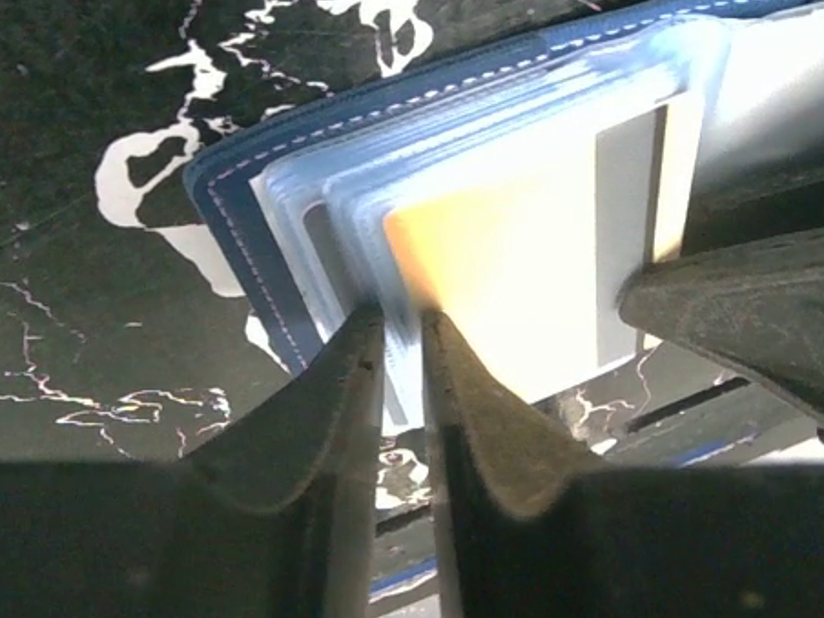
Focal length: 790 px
Left/right direction to push the orange-tan credit card at (509,267) to the card holder at (250,166): left.
Toward the orange-tan credit card at (509,267), the card holder at (250,166) must move in the image in this vertical direction: down.
